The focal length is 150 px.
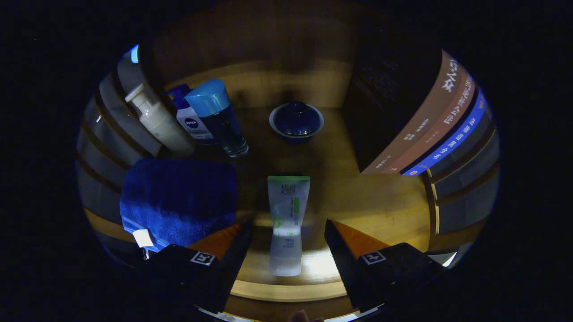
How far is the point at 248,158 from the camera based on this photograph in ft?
0.701

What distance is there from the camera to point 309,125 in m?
0.173

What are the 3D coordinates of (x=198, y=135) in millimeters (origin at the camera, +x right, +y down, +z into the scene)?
(-145, -58, 195)

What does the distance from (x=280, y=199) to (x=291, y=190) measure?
0.74 inches

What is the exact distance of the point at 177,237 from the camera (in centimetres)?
9.9

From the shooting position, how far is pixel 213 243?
8.8 cm

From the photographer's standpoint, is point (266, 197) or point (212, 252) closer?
point (212, 252)

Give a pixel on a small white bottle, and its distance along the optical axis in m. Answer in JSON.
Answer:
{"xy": [192, 120], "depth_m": 0.161}

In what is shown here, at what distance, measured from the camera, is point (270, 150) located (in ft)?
0.722

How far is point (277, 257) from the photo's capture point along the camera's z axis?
132 mm

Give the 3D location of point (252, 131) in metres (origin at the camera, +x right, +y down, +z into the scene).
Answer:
(-0.064, -0.071, 0.241)

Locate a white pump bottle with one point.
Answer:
(159, 123)

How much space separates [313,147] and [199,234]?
202 mm

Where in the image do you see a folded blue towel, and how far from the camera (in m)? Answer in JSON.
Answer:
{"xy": [179, 197], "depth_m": 0.121}

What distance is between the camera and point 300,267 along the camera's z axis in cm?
13.1

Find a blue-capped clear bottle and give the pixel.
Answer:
(221, 120)

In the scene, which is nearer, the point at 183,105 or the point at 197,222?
the point at 197,222

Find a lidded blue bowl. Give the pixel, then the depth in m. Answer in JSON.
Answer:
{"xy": [296, 121], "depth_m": 0.172}

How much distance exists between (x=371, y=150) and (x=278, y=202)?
13.3cm

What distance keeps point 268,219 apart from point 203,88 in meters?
0.180

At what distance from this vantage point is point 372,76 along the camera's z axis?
119 millimetres
